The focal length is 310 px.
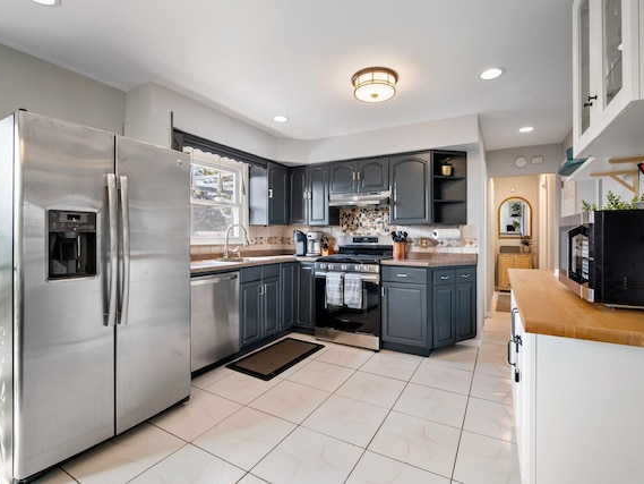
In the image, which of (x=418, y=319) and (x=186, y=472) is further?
(x=418, y=319)

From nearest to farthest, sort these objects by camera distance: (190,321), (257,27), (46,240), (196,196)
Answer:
1. (46,240)
2. (257,27)
3. (190,321)
4. (196,196)

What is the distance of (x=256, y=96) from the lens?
108 inches

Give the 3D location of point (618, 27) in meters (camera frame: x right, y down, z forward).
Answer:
(1.03, -0.74, 1.04)

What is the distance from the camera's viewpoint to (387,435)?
1.78 meters

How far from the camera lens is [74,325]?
1584mm

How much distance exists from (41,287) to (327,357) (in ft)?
7.24

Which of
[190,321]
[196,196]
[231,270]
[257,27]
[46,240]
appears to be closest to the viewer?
[46,240]

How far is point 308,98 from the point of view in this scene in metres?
2.76

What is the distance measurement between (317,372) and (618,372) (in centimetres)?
209

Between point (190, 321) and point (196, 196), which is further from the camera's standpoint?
point (196, 196)

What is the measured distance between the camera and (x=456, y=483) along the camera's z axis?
1429 millimetres

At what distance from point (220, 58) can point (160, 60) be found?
430mm

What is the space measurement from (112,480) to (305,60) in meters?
2.65

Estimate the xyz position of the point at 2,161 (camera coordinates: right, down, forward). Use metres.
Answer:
(-1.50, -0.38, 1.48)

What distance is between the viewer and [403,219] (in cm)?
341

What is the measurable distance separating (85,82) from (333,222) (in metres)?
2.69

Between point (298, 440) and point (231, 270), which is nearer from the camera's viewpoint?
point (298, 440)

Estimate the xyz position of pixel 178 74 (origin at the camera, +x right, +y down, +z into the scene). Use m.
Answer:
(-1.09, -1.28, 2.36)

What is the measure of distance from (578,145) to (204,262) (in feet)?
9.72

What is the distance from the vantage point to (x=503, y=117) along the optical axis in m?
3.07

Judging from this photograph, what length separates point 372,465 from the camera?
1.56 metres

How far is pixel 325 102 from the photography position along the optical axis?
9.31ft
